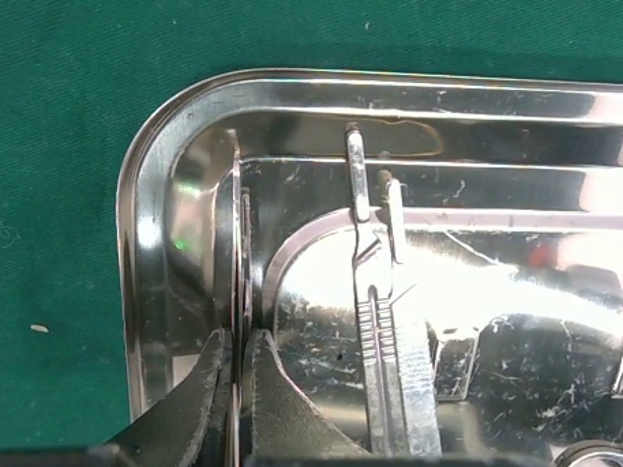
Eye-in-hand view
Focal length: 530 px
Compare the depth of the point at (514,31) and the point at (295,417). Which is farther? point at (514,31)
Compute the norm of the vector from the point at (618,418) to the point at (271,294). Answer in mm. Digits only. 122
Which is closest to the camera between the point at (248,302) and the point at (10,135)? point at (10,135)
